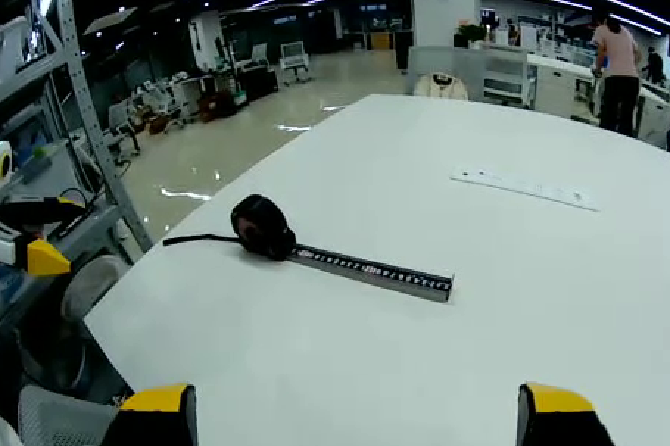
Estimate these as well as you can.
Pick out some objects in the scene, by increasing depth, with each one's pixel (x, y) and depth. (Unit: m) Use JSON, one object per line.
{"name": "black tape measure", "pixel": [261, 227], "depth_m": 0.399}
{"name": "white power strip", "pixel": [474, 175], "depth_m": 0.563}
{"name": "white office chair", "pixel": [467, 65], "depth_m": 1.427}
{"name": "white office chair", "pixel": [507, 80], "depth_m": 2.349}
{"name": "green potted plant", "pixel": [467, 34], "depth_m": 2.845}
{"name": "white office chair", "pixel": [121, 127], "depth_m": 3.275}
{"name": "white office chair", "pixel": [258, 55], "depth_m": 4.827}
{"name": "white office chair", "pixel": [293, 58], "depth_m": 4.904}

